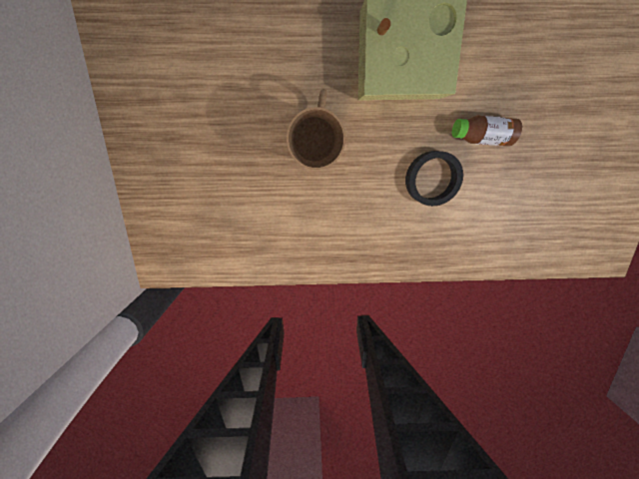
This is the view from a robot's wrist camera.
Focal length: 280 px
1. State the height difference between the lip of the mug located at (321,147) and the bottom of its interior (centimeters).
10.8 cm
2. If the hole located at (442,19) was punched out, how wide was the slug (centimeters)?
4.0 cm
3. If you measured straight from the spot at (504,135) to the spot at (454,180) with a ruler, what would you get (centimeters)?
10.1 cm
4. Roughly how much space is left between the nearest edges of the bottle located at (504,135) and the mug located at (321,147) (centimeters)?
20.3 cm
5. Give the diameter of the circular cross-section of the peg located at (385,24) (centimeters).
1.4 cm
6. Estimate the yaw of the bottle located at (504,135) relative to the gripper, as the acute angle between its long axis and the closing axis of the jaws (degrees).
5 degrees
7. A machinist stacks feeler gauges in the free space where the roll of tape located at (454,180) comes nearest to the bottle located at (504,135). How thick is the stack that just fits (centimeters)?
2.6 cm
